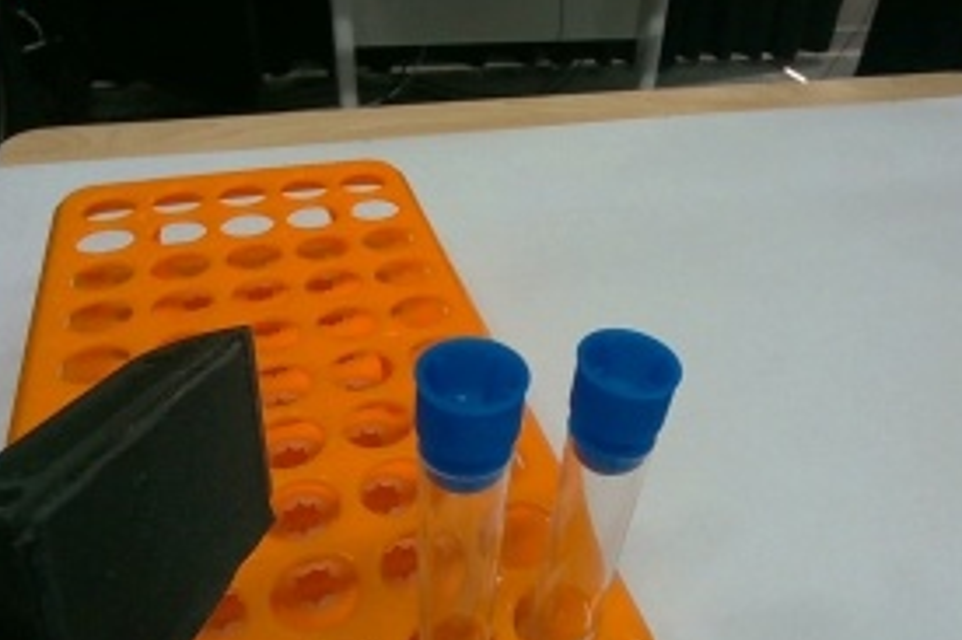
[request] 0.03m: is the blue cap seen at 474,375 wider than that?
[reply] no
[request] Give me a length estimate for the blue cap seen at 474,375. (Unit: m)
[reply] 0.022m
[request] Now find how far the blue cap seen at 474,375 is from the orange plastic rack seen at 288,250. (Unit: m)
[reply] 0.172m
